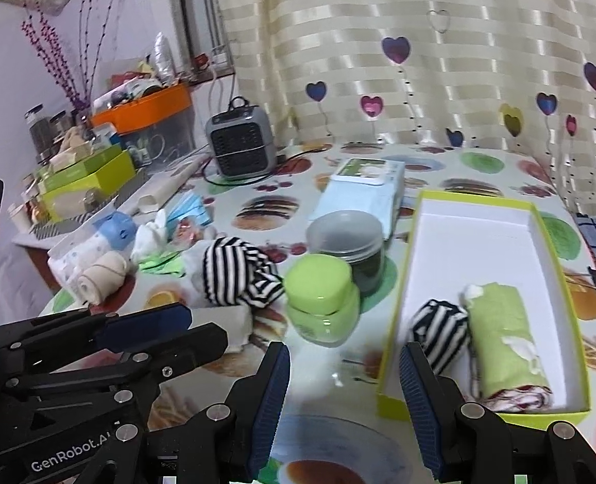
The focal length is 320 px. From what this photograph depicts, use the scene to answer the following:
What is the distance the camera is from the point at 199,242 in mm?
338

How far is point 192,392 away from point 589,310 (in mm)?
379

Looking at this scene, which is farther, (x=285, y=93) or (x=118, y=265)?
(x=285, y=93)

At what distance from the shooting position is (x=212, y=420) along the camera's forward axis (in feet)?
0.238

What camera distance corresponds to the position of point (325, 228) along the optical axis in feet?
0.948

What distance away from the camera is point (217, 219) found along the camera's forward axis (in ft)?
1.557

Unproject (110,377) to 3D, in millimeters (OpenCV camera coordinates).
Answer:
(-71, 47, 95)

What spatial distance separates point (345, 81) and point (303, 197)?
324 millimetres

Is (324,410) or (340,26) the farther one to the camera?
(340,26)

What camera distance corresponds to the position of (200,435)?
0.217 ft

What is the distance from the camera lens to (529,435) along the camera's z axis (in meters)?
0.056

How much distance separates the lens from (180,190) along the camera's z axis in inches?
24.49

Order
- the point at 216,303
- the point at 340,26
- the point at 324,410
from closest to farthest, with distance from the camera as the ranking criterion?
1. the point at 324,410
2. the point at 216,303
3. the point at 340,26

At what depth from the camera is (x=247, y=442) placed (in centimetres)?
6.8

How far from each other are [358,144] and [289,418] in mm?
585

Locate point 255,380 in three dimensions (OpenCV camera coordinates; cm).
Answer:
(-1.4, 4.3, 9.2)

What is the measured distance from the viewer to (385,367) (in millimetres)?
200

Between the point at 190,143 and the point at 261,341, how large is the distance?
0.797 m

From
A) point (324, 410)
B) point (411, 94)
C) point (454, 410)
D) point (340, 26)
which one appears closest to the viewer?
point (454, 410)

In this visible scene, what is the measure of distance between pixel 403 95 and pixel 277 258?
1.620 ft

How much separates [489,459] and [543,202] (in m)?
0.464

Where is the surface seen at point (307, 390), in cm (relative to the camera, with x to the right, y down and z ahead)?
(0.5, 11.2, 22.2)

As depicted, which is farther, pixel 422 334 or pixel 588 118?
pixel 588 118
